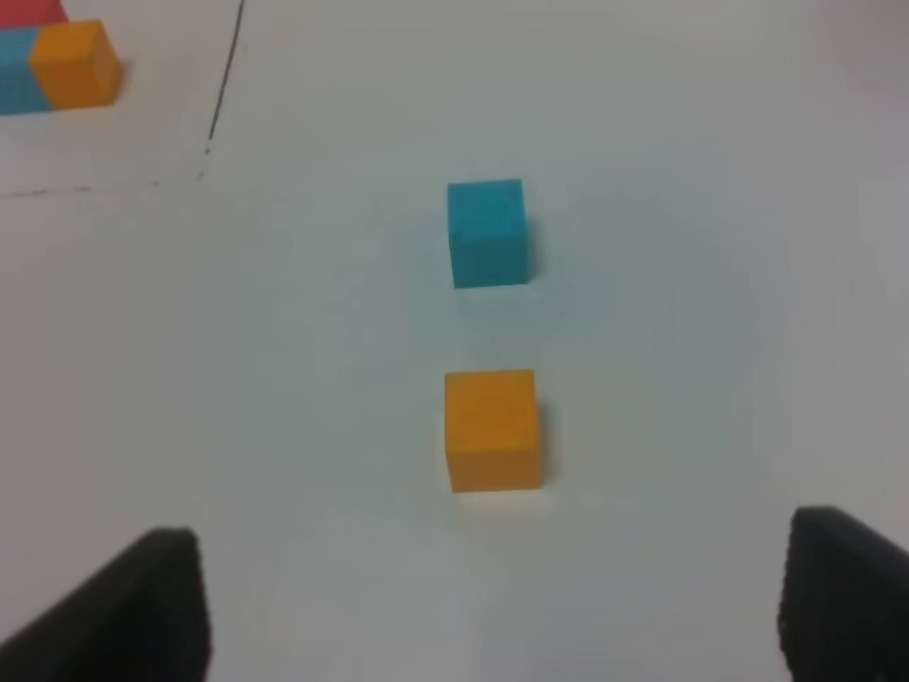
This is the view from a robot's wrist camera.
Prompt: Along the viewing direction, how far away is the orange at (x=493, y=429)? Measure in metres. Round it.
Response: 0.36 metres.

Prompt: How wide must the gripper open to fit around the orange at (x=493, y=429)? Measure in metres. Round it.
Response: 0.04 metres.

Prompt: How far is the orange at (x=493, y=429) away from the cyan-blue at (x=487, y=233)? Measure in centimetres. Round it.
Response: 12 centimetres.

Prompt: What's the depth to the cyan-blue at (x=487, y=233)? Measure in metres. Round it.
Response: 0.43 metres.

